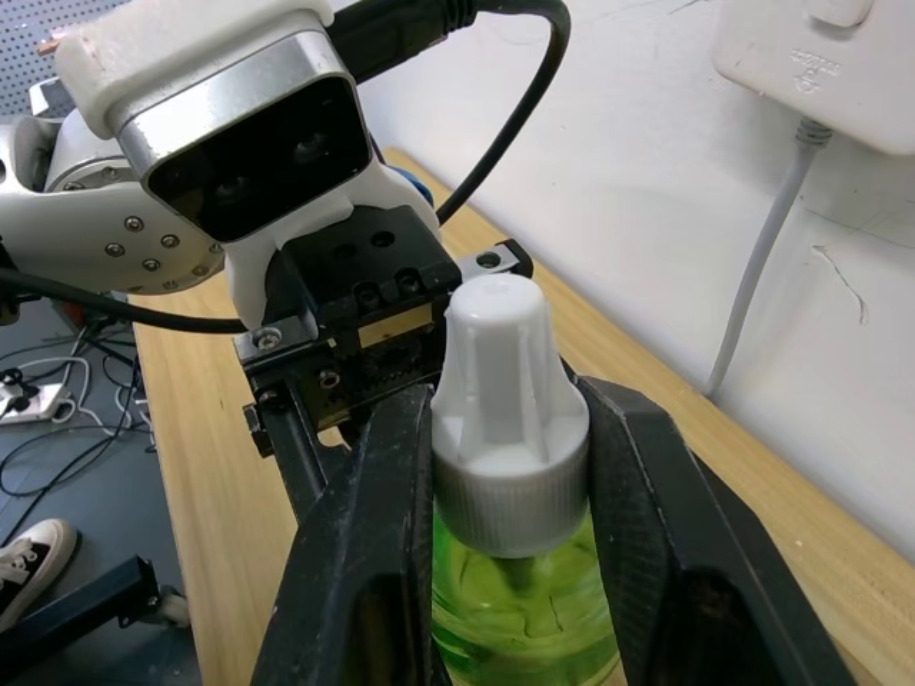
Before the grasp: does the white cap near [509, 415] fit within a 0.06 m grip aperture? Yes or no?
yes
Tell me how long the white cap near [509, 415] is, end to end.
Looks like 0.045 m.
